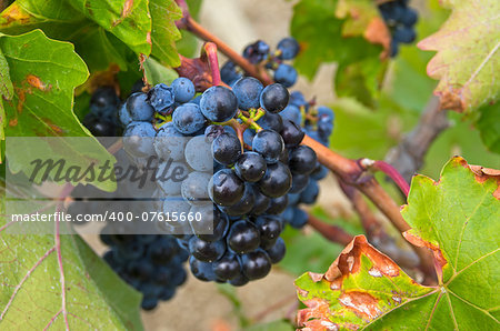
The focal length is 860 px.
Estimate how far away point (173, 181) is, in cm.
34.1
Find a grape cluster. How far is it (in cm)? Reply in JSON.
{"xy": [231, 169], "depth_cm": 33.2}
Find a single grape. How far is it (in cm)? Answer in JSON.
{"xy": [170, 142], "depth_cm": 33.4}
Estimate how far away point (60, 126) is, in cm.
35.3
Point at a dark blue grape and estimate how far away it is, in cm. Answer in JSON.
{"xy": [219, 104], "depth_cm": 32.1}
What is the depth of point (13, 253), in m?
0.368
